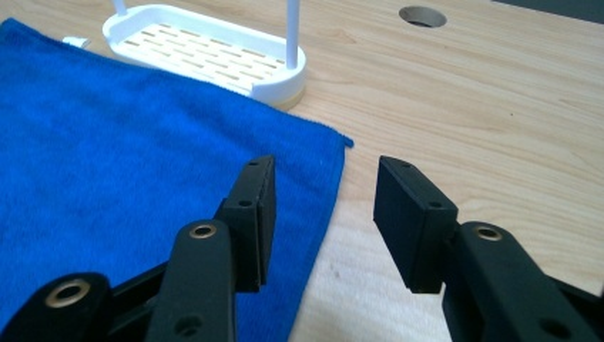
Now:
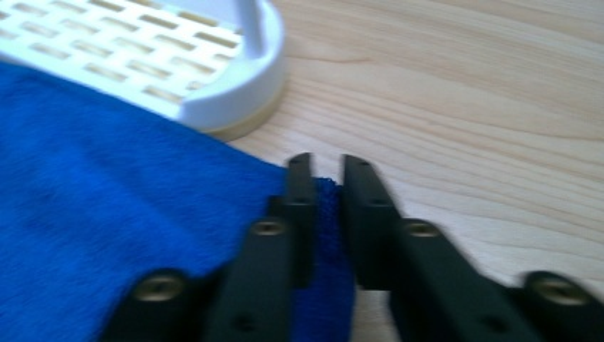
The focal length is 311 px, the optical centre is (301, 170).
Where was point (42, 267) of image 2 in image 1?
[167, 164]
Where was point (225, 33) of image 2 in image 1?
[270, 61]
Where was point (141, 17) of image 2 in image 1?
[220, 50]
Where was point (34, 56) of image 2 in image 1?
[159, 63]
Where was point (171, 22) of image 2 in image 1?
[237, 53]
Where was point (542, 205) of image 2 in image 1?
[445, 155]
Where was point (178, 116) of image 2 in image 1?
[247, 94]
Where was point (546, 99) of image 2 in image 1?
[453, 107]
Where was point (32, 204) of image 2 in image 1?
[158, 136]
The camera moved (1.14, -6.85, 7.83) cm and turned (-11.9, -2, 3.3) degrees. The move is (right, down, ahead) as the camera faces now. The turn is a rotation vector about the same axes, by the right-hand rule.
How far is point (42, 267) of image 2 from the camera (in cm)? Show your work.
Same point in image 1: (167, 164)
Lens distortion: small
With the camera's turn undone = (167, 164) rotated by (11.9, 2, -3.3) degrees = (175, 106)
Parallax in y = 106 - 267 = -161 px
Pixels from centre = 106 - 170 = -64 px
Depth = (focal length * move down - pixels from centre * move ahead) / parallax = (311 * (-6.85) - (-64) * 7.83) / (-161) = (-2130.35 - (-501.12)) / (-161) = -1629.23 / (-161) = 10.1 cm
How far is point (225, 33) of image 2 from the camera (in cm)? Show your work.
Same point in image 1: (270, 61)
Lens distortion: small
With the camera's turn undone = (270, 61) rotated by (11.9, 2, -3.3) degrees = (270, -16)
Parallax in y = -16 - 33 = -49 px
Pixels from centre = -16 - 170 = -186 px
Depth = (focal length * move down - pixels from centre * move ahead) / parallax = (311 * (-6.85) - (-186) * 7.83) / (-49) = (-2130.35 - (-1456.38)) / (-49) = -673.97 / (-49) = 13.8 cm
